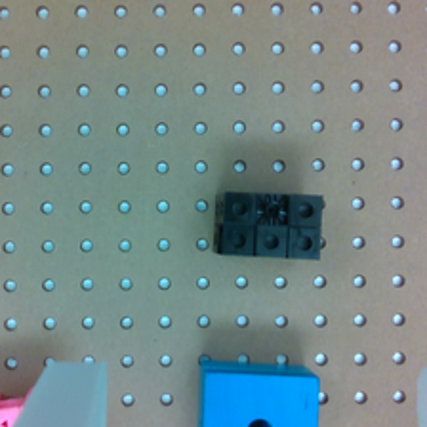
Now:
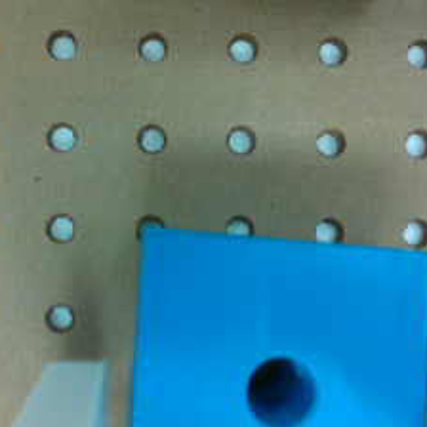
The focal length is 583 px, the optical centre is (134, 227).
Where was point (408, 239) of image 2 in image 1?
[318, 360]
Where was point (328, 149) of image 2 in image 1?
[280, 322]
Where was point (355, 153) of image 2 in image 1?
[292, 325]
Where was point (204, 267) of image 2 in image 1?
[228, 385]
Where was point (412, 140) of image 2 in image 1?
[318, 317]
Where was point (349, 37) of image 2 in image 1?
[287, 275]
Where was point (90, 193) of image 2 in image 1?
[178, 345]
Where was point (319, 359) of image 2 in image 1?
[274, 420]
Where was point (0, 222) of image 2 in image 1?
[140, 358]
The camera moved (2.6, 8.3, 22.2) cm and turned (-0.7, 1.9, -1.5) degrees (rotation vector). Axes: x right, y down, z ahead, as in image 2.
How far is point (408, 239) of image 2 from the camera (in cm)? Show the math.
In image 1: (318, 360)
Lens distortion: small
With the camera's turn undone = (318, 360) rotated by (0.7, -1.9, 1.5) degrees = (293, 356)
Shift in y = 356 - 239 = 117 px
Pixels from centre = 356 - 227 = 129 px
Depth = (focal length * move down - pixels from centre * move ahead) / shift = (583 * 8.3 - 129 * 22.2) / 117 = (4838.9 - 2863.8) / 117 = 1975.1 / 117 = 16.9 cm
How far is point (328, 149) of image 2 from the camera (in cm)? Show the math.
In image 1: (280, 322)
Lens distortion: small
With the camera's turn undone = (280, 322) rotated by (0.7, -1.9, 1.5) degrees = (257, 318)
Shift in y = 318 - 149 = 169 px
Pixels from centre = 318 - 227 = 91 px
Depth = (focal length * move down - pixels from centre * move ahead) / shift = (583 * 8.3 - 91 * 22.2) / 169 = (4838.9 - 2020.2) / 169 = 2818.7 / 169 = 16.7 cm
